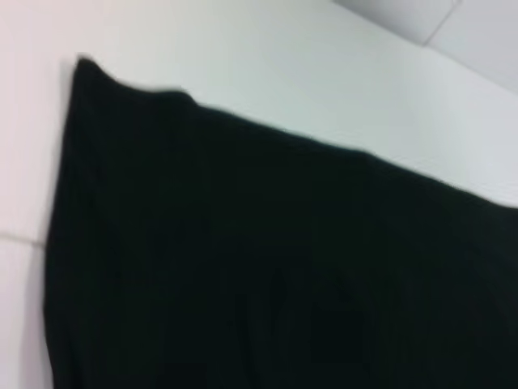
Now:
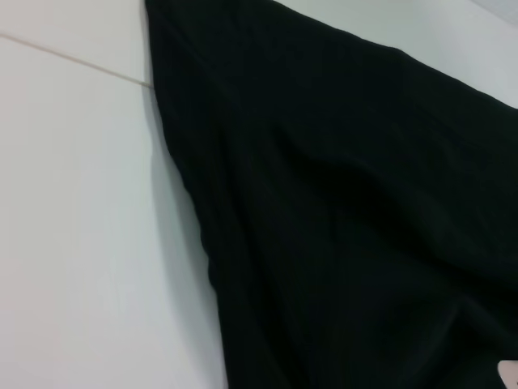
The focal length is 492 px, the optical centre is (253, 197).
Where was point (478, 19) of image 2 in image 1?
[473, 93]
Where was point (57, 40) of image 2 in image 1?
out of view
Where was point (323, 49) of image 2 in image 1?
[274, 163]
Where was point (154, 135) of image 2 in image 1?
[35, 312]
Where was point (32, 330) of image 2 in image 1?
out of view
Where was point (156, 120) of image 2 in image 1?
[42, 290]
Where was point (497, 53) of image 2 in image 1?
[490, 133]
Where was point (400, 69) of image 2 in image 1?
[364, 175]
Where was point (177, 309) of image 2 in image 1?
out of view
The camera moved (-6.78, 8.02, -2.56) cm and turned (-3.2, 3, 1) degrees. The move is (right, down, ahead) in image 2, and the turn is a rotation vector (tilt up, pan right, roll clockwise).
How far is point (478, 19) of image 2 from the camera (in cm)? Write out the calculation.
In image 1: (473, 93)
Lens distortion: small
With the camera's turn undone = (473, 93) rotated by (3.2, -3, -1) degrees = (443, 63)
Disparity in y = 63 - 19 = 44 px
Pixels from centre = 63 - 197 = -134 px
Depth = (focal length * move down - pixels from centre * move ahead) / disparity = (492 * 8.02 - (-134) * (-2.56)) / 44 = (3945.84 - 343.04) / 44 = 3602.8 / 44 = 81.9 cm
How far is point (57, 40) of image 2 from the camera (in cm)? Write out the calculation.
In image 1: out of view, so can't triangulate
Depth ≈ 28.2 cm
